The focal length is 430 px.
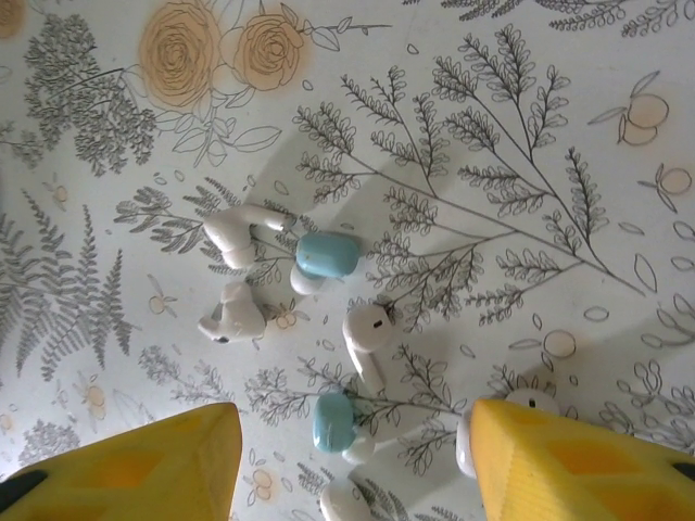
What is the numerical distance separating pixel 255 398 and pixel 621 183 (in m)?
0.150

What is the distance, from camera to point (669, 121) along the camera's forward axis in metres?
0.112

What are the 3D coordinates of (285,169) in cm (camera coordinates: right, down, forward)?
(-2.4, -3.3, 15.5)

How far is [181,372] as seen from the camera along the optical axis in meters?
0.186

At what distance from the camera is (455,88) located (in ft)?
0.426

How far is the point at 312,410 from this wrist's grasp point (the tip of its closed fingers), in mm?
76

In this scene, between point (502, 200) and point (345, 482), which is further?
point (345, 482)

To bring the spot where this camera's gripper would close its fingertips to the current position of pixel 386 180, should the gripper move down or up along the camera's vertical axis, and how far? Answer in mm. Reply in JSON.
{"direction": "up", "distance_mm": 62}

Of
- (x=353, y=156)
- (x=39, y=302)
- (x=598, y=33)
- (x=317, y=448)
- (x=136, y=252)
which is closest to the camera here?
(x=598, y=33)

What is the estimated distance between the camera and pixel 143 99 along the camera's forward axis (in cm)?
17.4

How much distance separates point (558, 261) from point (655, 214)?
2.7 centimetres

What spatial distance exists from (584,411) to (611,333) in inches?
1.02

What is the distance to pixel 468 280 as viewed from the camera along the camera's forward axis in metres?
0.136

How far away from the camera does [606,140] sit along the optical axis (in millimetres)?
117

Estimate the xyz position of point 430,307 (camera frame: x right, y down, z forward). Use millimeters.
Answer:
(27, 16, 142)

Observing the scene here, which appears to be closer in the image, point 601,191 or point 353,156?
point 601,191

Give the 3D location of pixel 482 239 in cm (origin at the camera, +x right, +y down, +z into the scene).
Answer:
(4.1, -0.7, 13.3)

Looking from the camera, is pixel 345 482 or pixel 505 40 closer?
pixel 505 40

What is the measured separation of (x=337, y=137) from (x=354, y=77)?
0.020m

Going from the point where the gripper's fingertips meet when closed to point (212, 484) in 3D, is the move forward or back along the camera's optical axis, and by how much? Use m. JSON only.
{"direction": "back", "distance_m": 0.017}

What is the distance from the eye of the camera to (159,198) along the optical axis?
0.583ft

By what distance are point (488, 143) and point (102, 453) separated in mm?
122

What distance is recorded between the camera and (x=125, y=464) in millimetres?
71

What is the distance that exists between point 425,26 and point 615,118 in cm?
6.2

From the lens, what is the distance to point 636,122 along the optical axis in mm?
114

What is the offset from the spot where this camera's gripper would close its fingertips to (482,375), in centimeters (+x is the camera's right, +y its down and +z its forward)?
(4.2, 0.2, 4.5)

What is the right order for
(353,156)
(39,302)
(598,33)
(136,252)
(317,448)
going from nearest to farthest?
(598,33) < (353,156) < (317,448) < (136,252) < (39,302)
